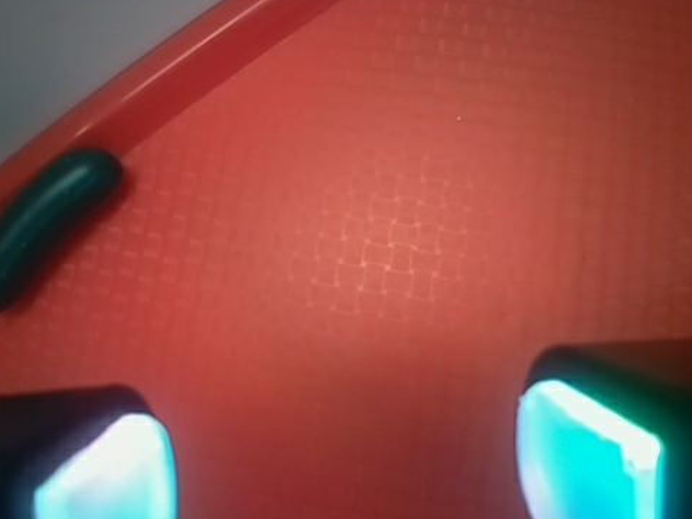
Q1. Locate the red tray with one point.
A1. (389, 242)

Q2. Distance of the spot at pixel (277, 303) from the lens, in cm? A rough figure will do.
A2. 17 cm

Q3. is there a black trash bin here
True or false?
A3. False

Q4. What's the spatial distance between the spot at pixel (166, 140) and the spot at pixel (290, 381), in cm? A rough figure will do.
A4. 10 cm

